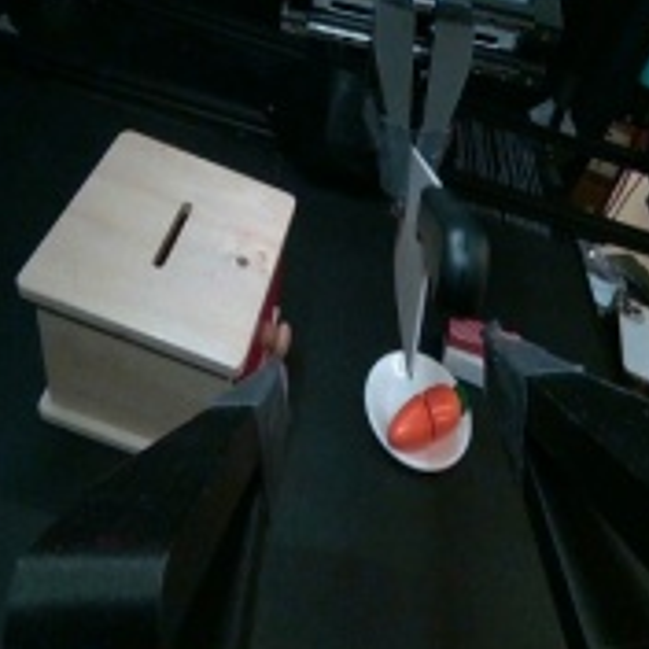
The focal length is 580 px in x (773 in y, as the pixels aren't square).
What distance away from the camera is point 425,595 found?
17.46 inches

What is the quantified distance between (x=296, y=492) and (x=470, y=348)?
0.21 metres

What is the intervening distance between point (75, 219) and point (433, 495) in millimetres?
319

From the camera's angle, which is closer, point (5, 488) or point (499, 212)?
point (5, 488)

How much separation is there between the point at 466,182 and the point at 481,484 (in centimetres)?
34.1

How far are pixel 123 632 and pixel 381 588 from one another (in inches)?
15.42

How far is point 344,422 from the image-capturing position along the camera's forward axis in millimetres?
510

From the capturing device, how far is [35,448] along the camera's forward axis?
0.44 metres

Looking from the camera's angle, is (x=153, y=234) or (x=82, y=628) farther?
(x=153, y=234)

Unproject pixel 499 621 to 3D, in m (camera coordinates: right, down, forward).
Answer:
(0.136, 0.172, 0.445)

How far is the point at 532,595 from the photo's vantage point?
1.517 feet

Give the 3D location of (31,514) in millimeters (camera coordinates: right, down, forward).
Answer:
(-195, 95, 411)

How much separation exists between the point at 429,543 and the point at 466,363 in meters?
0.15

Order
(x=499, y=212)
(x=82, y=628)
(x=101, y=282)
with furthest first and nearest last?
(x=499, y=212) → (x=101, y=282) → (x=82, y=628)

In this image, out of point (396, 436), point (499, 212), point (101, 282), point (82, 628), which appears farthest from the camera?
point (499, 212)

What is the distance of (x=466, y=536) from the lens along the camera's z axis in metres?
0.48

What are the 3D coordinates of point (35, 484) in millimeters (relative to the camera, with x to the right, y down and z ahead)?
(-199, 83, 422)

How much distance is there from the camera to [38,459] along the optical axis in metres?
0.43

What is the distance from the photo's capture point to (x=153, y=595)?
0.07 metres

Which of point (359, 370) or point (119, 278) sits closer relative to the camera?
point (119, 278)

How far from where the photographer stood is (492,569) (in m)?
0.47

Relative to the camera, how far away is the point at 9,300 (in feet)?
1.63

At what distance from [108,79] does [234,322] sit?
1.337ft
